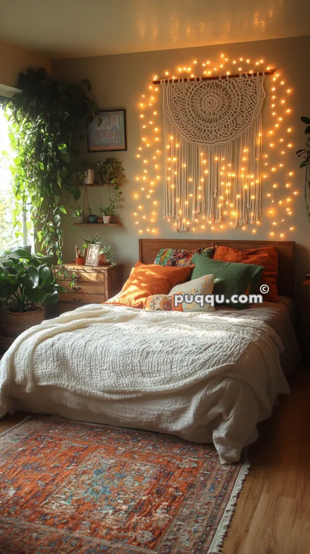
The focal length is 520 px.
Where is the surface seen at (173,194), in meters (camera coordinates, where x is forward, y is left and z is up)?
(4.81, -0.17, 0.76)

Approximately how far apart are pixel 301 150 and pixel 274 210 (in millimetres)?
547

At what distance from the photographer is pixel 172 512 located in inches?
89.1

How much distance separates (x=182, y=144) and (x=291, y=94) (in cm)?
102

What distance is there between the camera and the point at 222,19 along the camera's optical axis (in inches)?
151

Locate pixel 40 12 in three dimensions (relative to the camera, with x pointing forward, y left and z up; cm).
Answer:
(366, 81, 186)

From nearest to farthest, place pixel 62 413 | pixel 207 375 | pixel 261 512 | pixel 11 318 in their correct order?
pixel 261 512, pixel 207 375, pixel 62 413, pixel 11 318

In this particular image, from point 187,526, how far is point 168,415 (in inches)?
30.2

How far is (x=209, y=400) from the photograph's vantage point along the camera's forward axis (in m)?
2.73

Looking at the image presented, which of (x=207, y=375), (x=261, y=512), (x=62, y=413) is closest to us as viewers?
(x=261, y=512)

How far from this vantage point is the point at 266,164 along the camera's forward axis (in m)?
4.48

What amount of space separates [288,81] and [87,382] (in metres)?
2.98

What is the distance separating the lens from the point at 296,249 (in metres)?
4.48

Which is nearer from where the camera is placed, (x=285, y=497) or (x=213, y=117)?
(x=285, y=497)

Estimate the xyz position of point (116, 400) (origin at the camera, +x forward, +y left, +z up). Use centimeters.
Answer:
(298, 22, -71)

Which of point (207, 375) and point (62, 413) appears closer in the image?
point (207, 375)

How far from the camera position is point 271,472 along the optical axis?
2.60 meters

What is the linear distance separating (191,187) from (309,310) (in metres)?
1.54

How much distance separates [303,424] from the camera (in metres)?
3.16

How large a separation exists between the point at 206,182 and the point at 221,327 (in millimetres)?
1805

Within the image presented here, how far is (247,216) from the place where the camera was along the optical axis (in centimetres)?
460

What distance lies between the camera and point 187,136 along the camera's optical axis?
4.68 meters

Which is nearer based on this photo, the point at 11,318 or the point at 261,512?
the point at 261,512
